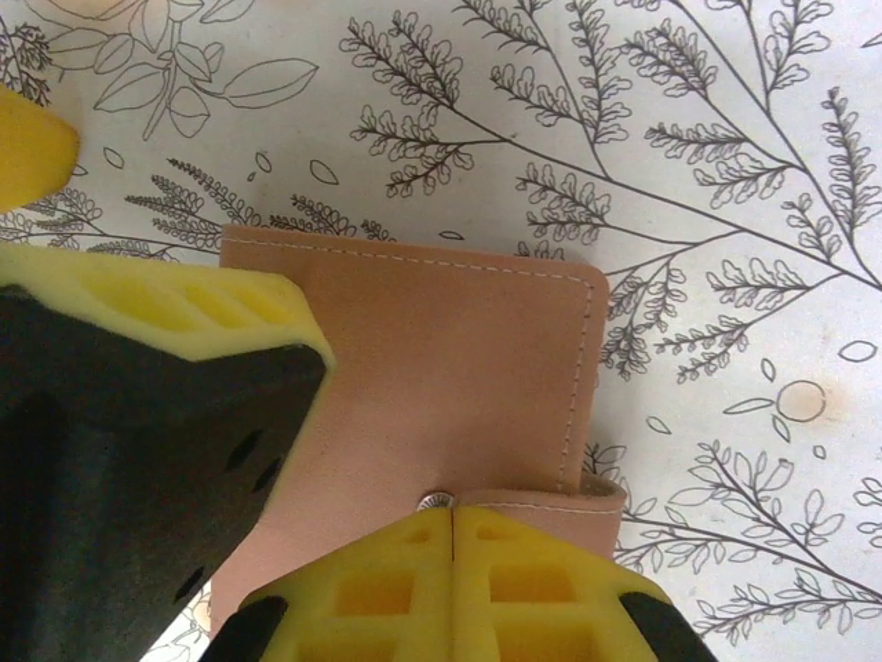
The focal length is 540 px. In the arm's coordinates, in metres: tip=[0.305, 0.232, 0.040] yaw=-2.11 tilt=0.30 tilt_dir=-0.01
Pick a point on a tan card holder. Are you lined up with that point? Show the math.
Tan card holder: at (460, 389)
Where the gripper would land: (462, 492)
Offset right in the picture ≈ 0.000 m
Offset up in the picture ≈ 0.021 m
Picture right, in the arm's axes = (cos(yaw), sin(yaw)) = (cos(-2.11), sin(-2.11)) = (-0.513, -0.858)
Picture up, in the arm's axes = (-sin(yaw), cos(yaw)) = (0.858, -0.513)
Move = offset right × picture right + offset up × picture up = 0.000 × (-0.513, -0.858) + 0.021 × (0.858, -0.513) = (0.018, -0.011) m
Target = tip + move = (0.305, 0.232) + (0.018, -0.011) = (0.323, 0.221) m
Distance to move = √(0.018² + (-0.011)²) = 0.021 m
Lined up (within 0.02 m)? 0.021 ≥ 0.02, so no
